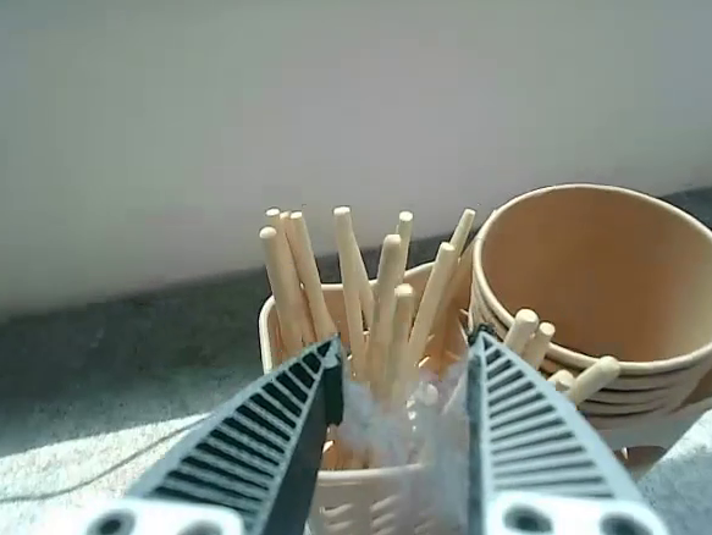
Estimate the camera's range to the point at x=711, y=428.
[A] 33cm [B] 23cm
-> [A] 33cm
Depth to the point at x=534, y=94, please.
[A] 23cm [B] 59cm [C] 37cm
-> [C] 37cm
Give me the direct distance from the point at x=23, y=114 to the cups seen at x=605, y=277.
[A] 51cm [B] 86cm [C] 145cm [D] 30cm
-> [D] 30cm
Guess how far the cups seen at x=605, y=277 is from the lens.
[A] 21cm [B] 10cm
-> [A] 21cm
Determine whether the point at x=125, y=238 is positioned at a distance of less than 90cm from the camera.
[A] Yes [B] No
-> [A] Yes
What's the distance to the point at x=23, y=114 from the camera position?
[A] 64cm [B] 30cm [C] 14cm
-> [B] 30cm
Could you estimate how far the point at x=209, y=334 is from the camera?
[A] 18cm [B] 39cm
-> [B] 39cm
